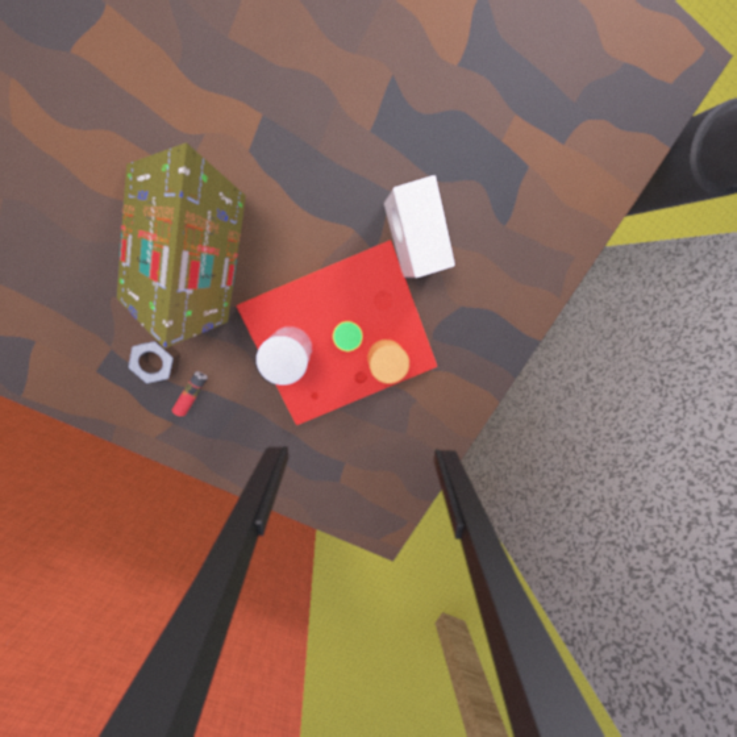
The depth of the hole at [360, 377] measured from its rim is 0.8 centimetres.
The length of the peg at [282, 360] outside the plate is 6.4 centimetres.
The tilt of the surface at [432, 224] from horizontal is 0 deg.
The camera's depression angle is 75 deg.
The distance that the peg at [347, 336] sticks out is 0.6 centimetres.
